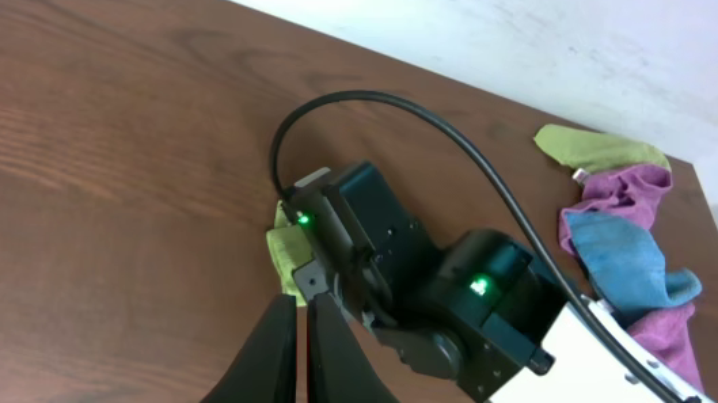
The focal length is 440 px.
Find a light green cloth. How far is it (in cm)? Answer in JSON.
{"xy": [589, 151], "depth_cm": 79.2}
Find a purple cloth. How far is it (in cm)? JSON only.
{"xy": [623, 192], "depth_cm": 74.6}
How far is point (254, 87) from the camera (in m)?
0.626
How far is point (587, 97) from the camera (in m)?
0.816
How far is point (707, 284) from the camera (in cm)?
78.8
